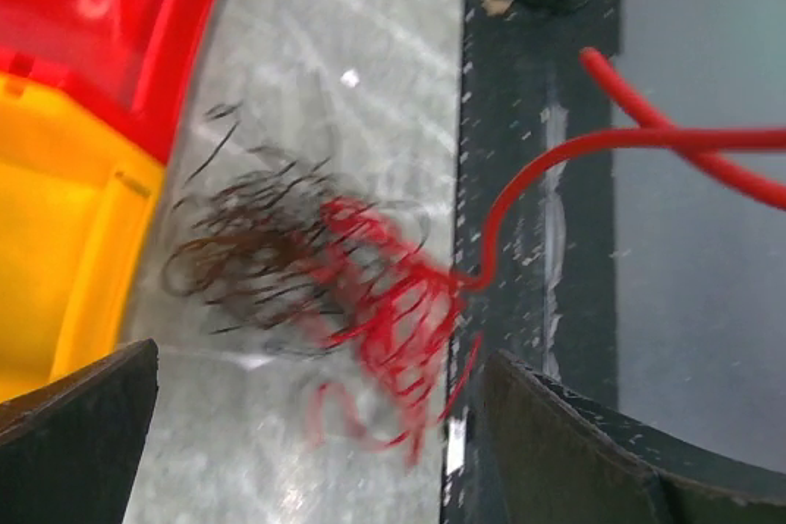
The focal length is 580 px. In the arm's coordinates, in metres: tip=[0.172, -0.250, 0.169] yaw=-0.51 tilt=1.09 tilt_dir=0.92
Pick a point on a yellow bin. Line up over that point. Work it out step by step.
Yellow bin: at (15, 201)
Where the gripper would land: (248, 379)
Error right in the image: about -0.118 m
Error up in the image: about 0.083 m
Image right, in the arm's axes = (cos(yaw), sin(yaw)) = (cos(-0.51), sin(-0.51)) = (0.873, -0.488)
Image up, in the arm's axes = (-sin(yaw), cos(yaw)) = (0.488, 0.873)
Move = error right * image right + error up * image up = -0.118 * (0.873, -0.488) + 0.083 * (0.488, 0.873) = (-0.063, 0.130) m
Target = tip + move = (0.172, -0.250) + (-0.063, 0.130) = (0.109, -0.120) m
Length of the move = sqrt((-0.063)^2 + 0.130^2) = 0.144 m
Lined up already (within 0.02 m)? 0.144 >= 0.02, so no
